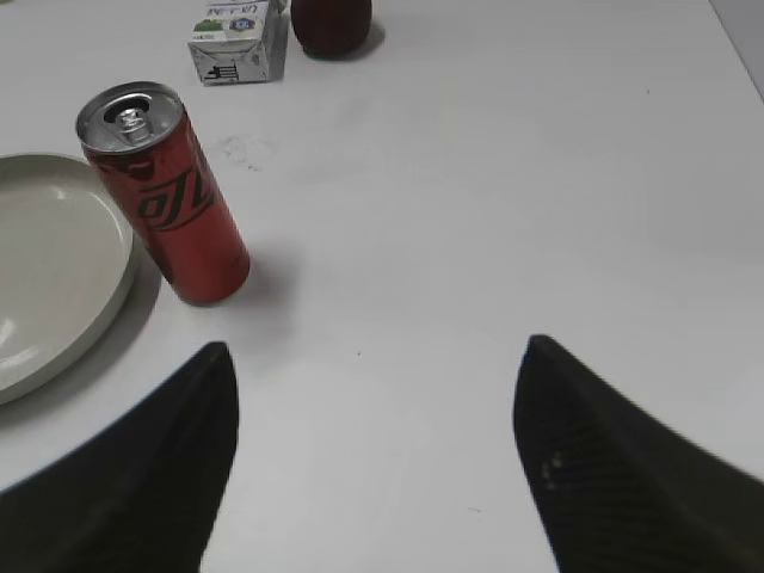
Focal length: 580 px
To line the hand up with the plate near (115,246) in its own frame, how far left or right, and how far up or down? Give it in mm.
Go 180 millimetres to the left and 86 millimetres down.
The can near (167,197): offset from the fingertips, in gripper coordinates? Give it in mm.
The fingertips will meet the can near (167,197) after a gripper-frame move of 108 millimetres to the left, 23 millimetres down and 202 millimetres forward.
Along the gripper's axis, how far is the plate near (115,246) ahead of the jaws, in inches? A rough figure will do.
The plate near (115,246): 11 inches.
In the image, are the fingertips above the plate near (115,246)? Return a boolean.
False.
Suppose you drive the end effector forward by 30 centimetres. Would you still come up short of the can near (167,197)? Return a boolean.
False
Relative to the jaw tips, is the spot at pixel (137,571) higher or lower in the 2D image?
The spot at pixel (137,571) is lower in the 2D image.
